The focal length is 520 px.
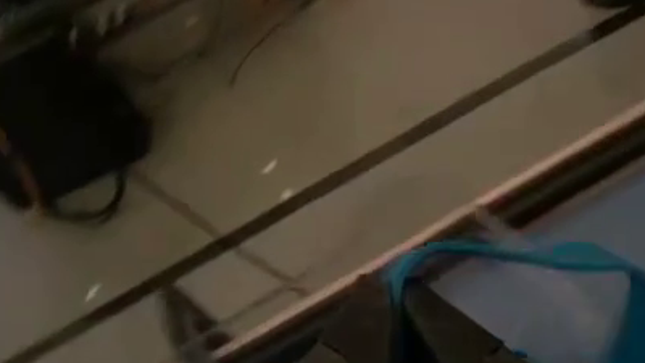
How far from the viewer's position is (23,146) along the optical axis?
2.023 meters

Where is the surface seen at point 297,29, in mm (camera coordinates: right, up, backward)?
(-113, 703, -2491)

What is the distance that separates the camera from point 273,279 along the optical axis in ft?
4.969

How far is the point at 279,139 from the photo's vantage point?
1.962 meters

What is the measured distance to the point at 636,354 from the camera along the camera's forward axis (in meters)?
0.254

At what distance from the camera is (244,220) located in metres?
1.731

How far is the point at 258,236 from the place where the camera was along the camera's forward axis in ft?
5.431

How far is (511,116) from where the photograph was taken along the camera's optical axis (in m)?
1.613

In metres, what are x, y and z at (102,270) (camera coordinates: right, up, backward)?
(-0.758, -0.308, -1.823)

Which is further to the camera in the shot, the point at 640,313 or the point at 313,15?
the point at 313,15

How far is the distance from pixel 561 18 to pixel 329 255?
3.942 ft

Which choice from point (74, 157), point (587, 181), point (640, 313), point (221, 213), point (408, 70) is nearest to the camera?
point (640, 313)

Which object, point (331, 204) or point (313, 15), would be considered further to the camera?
point (313, 15)

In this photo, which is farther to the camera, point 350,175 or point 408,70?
point 408,70

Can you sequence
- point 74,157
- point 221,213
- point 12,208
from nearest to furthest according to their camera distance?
point 221,213, point 74,157, point 12,208

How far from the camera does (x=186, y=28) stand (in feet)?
9.176

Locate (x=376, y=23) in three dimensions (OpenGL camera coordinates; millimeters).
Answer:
(235, 678, -2284)

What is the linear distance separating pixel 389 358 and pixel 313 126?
1888 mm

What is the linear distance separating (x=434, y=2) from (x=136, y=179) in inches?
56.33

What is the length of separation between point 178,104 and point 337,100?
2.676 ft

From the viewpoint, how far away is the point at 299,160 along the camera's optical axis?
6.043ft

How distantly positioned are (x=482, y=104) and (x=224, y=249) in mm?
956

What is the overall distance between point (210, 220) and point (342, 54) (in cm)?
91.0
